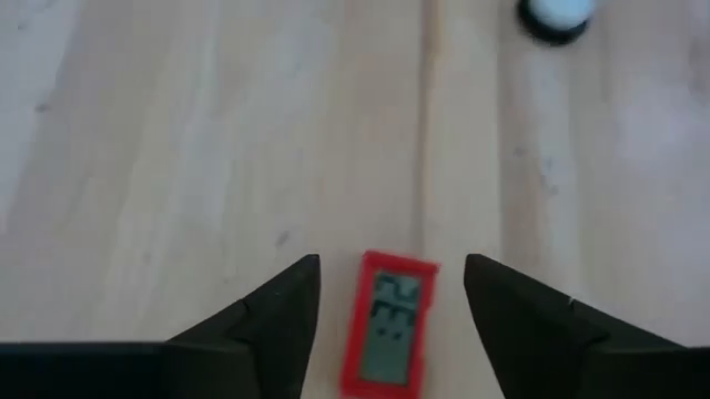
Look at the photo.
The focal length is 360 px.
**the depth at the small red timer located at (391, 325) (inches)? Roughly is fine. Don't use digits.**
Six inches

**the depth at the point at (82, 125) (inches)? Roughly is fine. Don't use digits.**
Seven inches

**the depth at the point at (112, 216) (inches)? Roughly is fine. Don't use digits.**
Six inches

**the depth at the point at (634, 23) (inches)? Roughly is fine. Don't use digits.**
Nine inches

**the depth at the point at (670, 298) (inches)? Roughly is fine. Don't use digits.**
Seven inches

**the depth at the point at (484, 62) (inches)? Roughly is fine. Don't use digits.**
Eight inches

**For the log: distance between the point at (484, 62) and the small red timer located at (391, 325) (inches)? Roughly is fine. Don't use digits.**
Six inches

